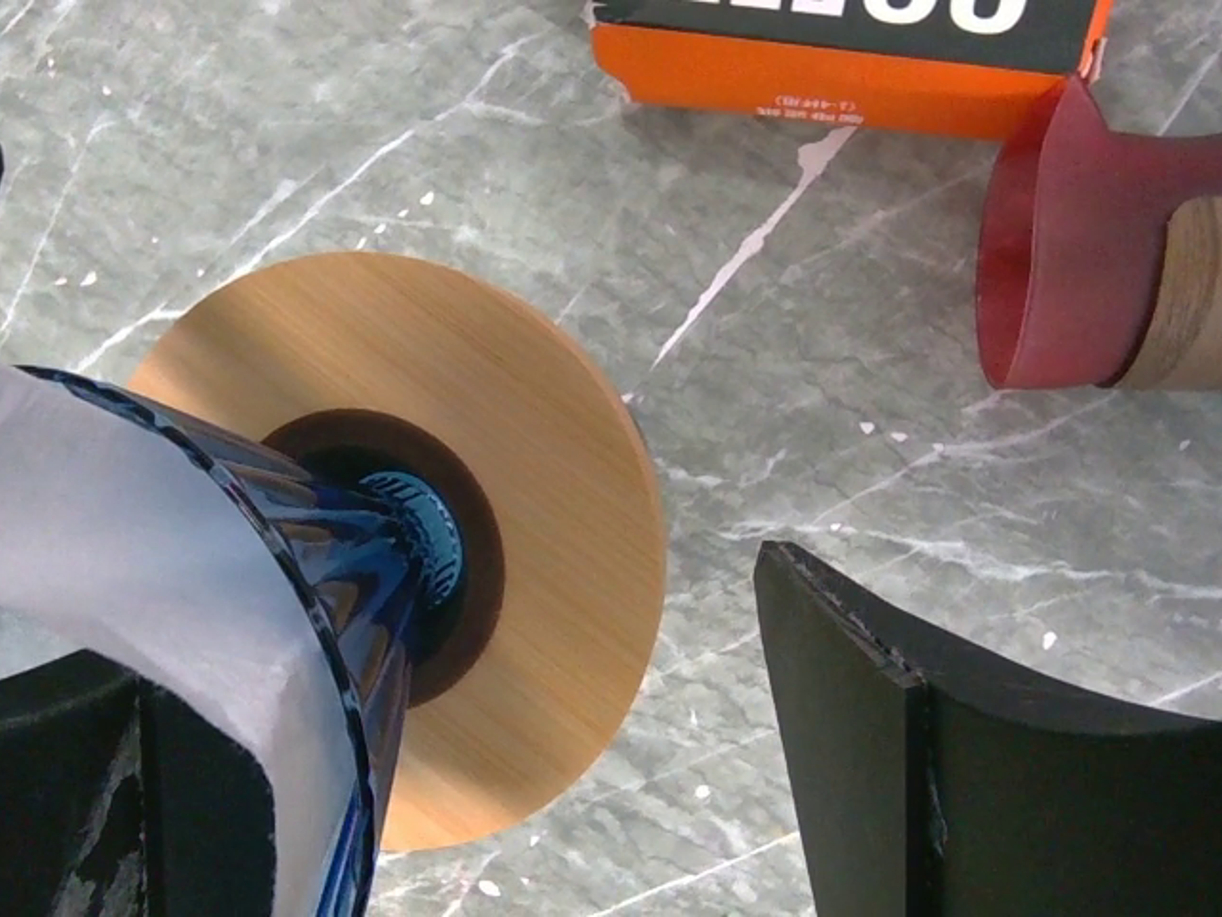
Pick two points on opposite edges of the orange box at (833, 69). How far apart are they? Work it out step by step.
True span ≈ 13.2 cm
Edge pixels: (604, 69), (1096, 69)
Span in pixels = 1096 − 604 = 492 px
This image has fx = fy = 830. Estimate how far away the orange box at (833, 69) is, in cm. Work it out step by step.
Distance from the camera = focal length × true span / span in pixels = 830 × 13.2 / 492 = 22.3 cm
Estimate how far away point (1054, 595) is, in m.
0.275
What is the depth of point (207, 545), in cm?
9.5
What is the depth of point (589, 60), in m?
0.283
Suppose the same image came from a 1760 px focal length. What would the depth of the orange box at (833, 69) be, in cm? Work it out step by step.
Distance from the camera = focal length × true span / span in pixels = 1760 × 13.2 / 492 = 47.2 cm
